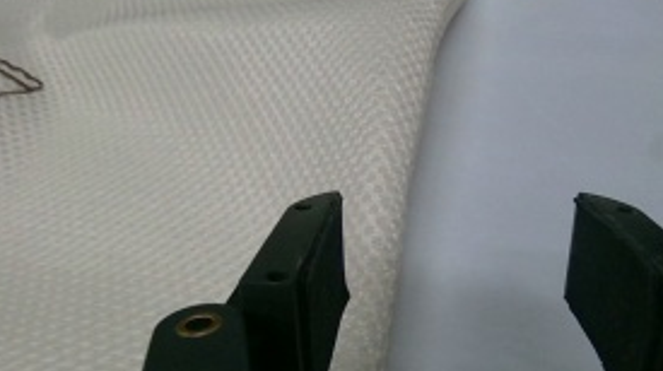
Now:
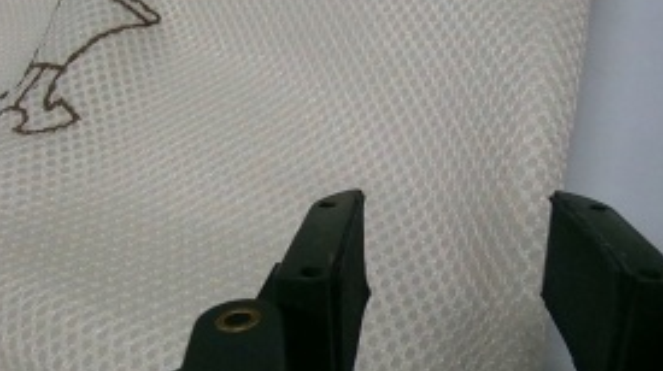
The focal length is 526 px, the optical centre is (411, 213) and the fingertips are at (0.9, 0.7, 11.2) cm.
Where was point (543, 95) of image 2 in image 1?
[382, 118]
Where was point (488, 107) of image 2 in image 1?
[337, 134]
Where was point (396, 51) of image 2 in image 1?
[259, 95]
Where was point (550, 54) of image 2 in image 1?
[390, 83]
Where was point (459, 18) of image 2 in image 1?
[313, 60]
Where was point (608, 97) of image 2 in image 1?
[455, 122]
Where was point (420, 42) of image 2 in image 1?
[281, 85]
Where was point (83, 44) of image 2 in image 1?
out of view
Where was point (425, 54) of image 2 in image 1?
[285, 95]
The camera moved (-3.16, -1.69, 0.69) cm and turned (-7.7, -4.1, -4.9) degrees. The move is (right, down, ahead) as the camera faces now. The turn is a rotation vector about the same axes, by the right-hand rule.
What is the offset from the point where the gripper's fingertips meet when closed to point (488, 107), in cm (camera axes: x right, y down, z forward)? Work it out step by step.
Same point in image 1: (337, 134)
Lens distortion: small
Without the rotation = (337, 134) rotated by (7.7, 4.1, 4.9) degrees = (384, 56)
Disparity in x = 384 - 488 = -104 px
Pixels from centre = 384 - 411 = -27 px
Depth = (focal length * move right - pixels from centre * move ahead) / disparity = (526 * (-3.16) - (-27) * 0.69) / (-104) = (-1662.16 - (-18.63)) / (-104) = -1643.53 / (-104) = 15.8 cm
Right of the camera = (x - centre x) * depth / focal length = (488 - 411) * 15.8 / 526 = 2.3 cm
Down from the camera = (y - centre y) * depth / focal length = (107 - 213) * 15.8 / 526 = -3.2 cm
From the fingertips = (right, down, depth) - fingertips = (2.3, -3.2, 15.8) - (0.9, 0.7, 11.2) = (1.4, -3.9, 4.6) cm
Is that point where the fingertips would close? no
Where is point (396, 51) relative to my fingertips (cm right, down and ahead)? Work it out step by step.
Same point in image 1: (259, 95)
Lens distortion: small
Without the rotation = (259, 95) rotated by (7.7, 4.1, 4.9) degrees = (307, 9)
Disparity in x = 307 - 396 = -89 px
Pixels from centre = 307 - 411 = -104 px
Depth = (focal length * move right - pixels from centre * move ahead) / disparity = (526 * (-3.16) - (-104) * 0.69) / (-89) = (-1662.16 - (-71.76)) / (-89) = -1590.4 / (-89) = 17.9 cm
Right of the camera = (x - centre x) * depth / focal length = (396 - 411) * 17.9 / 526 = -0.5 cm
Down from the camera = (y - centre y) * depth / focal length = (51 - 213) * 17.9 / 526 = -5.5 cm
From the fingertips = (right, down, depth) - fingertips = (-0.5, -5.5, 17.9) - (0.9, 0.7, 11.2) = (-1.4, -6.2, 6.7) cm
Is that point where the fingertips would close? no
